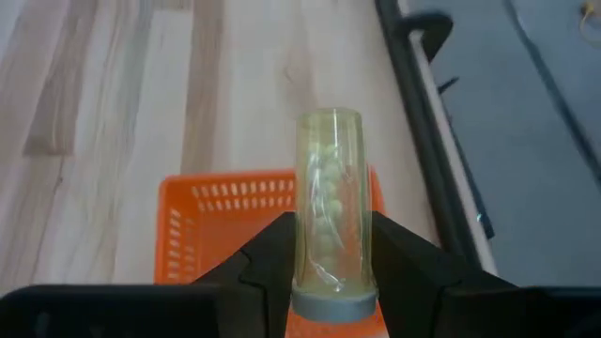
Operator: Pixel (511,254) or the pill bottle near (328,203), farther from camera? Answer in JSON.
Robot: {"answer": "pixel (511,254)"}
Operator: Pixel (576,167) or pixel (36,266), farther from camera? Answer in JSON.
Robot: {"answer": "pixel (576,167)"}
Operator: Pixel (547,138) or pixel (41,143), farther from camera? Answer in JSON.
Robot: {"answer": "pixel (547,138)"}
